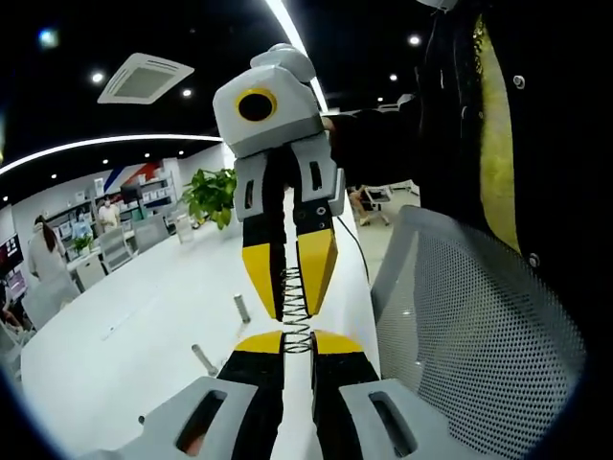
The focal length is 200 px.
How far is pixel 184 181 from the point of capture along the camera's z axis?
5936mm

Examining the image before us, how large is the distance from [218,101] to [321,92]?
16.414 feet

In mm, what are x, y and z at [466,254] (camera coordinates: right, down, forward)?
(178, 18, 168)

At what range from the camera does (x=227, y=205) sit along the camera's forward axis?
2.612 feet

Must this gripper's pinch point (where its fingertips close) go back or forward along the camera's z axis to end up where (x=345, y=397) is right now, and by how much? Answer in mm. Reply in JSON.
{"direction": "back", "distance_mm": 66}

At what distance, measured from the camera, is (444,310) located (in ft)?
0.59

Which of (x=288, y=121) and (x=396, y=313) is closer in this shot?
(x=288, y=121)

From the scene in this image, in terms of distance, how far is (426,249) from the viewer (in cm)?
24.5

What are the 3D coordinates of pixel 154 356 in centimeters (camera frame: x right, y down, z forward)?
(-26.3, 21.0, 24.1)

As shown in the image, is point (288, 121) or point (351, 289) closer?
point (288, 121)

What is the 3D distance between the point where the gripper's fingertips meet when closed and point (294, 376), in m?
0.15

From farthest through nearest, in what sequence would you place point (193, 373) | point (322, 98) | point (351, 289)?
point (322, 98), point (351, 289), point (193, 373)

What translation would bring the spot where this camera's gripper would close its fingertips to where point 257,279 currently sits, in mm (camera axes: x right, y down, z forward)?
(-32, -34, 5)

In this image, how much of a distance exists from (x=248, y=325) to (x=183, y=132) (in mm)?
5762

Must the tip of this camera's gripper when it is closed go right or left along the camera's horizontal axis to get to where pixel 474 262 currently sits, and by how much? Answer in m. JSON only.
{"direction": "right", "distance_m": 0.173}

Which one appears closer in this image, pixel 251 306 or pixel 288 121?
pixel 288 121

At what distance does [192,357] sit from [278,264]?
0.880ft

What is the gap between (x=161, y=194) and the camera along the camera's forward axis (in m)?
4.95

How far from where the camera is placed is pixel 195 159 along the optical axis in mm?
5802

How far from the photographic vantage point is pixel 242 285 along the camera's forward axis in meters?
0.46

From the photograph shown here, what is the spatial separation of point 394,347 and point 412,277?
107mm

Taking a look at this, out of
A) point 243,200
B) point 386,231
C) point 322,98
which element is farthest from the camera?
point 322,98

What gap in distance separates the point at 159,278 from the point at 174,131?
17.156 ft

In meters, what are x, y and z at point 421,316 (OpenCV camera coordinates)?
(0.156, 0.103, 0.220)

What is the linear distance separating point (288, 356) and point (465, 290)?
0.24 meters

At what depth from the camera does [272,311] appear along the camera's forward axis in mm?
114

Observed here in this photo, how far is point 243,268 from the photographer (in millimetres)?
549
